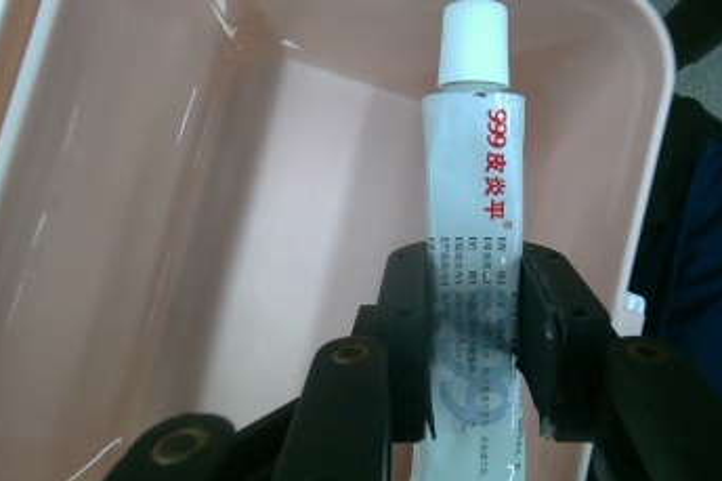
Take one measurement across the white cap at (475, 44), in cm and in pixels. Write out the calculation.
Real size ~ 1.4 cm
Edge pixels: (441, 44), (506, 44)
Apparent size = 506 - 441 = 65 px
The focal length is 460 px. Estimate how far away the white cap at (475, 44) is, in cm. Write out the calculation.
Depth = focal length * real size / apparent size = 460 * 1.4 / 65 = 9.9 cm
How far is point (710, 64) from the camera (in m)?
1.136
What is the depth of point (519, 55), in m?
0.181
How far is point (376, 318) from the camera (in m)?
0.078
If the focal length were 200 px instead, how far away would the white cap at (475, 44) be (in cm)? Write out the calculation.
Depth = focal length * real size / apparent size = 200 * 1.4 / 65 = 4.3 cm
